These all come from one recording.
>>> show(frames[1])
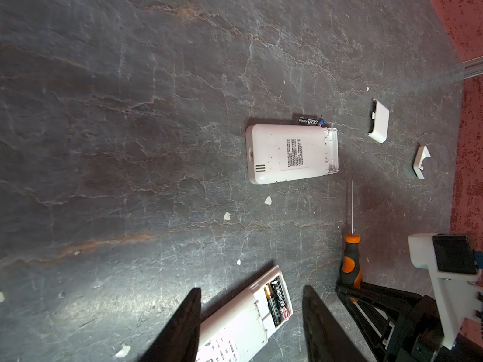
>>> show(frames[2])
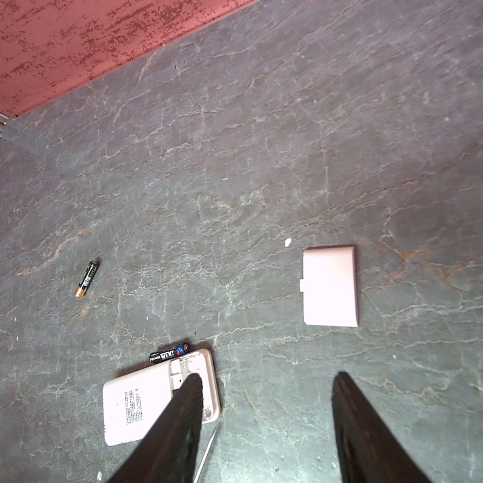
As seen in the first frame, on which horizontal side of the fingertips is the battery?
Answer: right
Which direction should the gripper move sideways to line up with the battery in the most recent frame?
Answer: left
